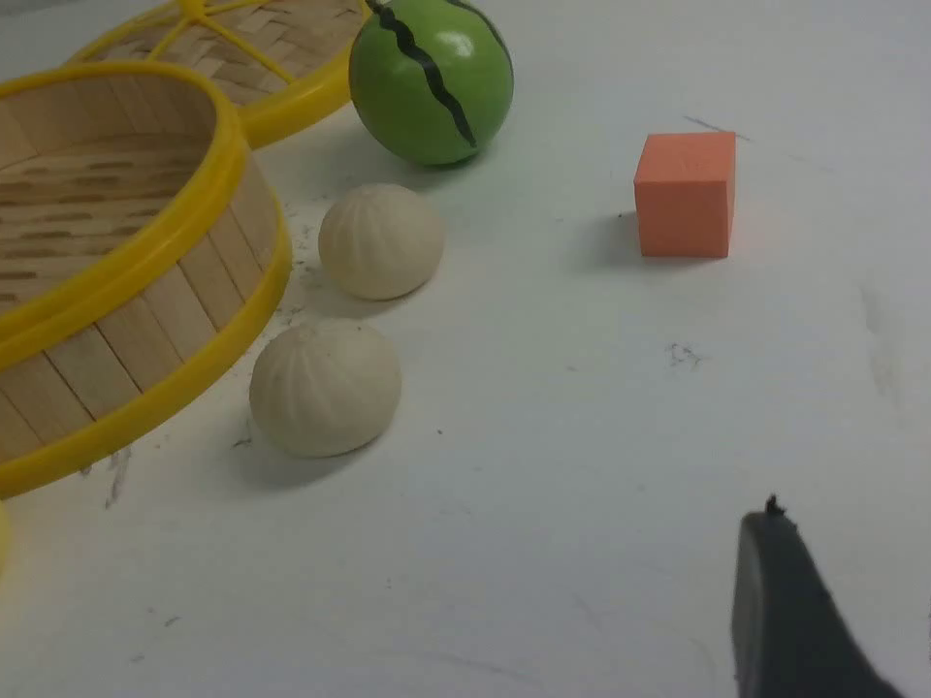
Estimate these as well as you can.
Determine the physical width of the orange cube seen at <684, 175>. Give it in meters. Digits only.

0.035

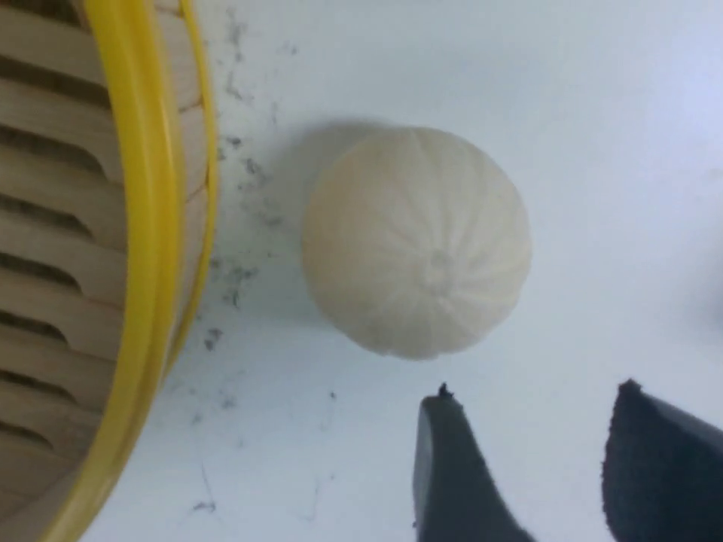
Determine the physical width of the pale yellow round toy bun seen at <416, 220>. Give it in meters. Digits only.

0.050

